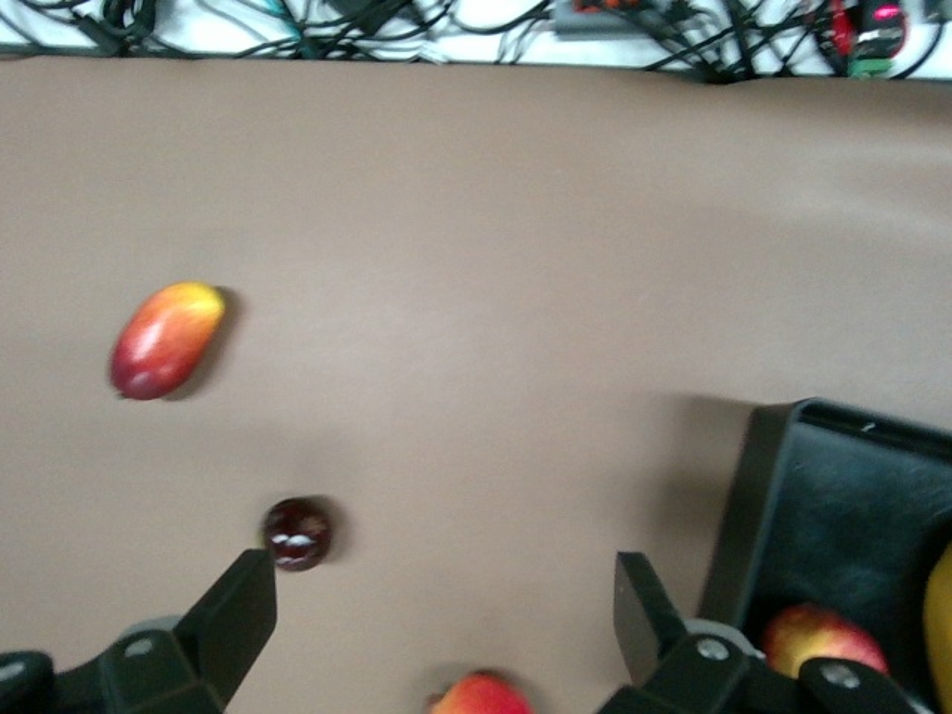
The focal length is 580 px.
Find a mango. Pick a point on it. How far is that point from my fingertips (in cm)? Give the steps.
Where the fingertips would meet: pixel (444, 581), depth ≈ 16.4 cm
Mango: pixel (162, 339), depth ≈ 48.0 cm
Ahead = object depth - fingertip depth = 48.0 - 16.4 = 31.6 cm
Right of the fingertips ≈ -25.6 cm
Down from the fingertips ≈ -8.2 cm
Straight-line distance = √(ahead² + right² + down²) = √(31.6² + (-25.6)² + (-8.2)²) = 41.5 cm
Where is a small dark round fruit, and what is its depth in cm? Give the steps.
Location: (298, 531)
Opposite edges: (281, 501), (315, 565)
Span in the image = √((315 - 281)² + (565 - 501)²) = 72 px
Physical span ≈ 6.0 cm
Distance = focal length · physical span / span in the image = 580 · 6.0 / 72 = 48.3 cm
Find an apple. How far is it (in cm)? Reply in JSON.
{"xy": [821, 638], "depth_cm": 39.5}
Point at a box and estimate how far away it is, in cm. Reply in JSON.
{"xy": [850, 505], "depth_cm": 45.0}
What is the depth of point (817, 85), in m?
0.459
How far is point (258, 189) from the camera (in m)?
0.523
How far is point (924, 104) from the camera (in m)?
0.448
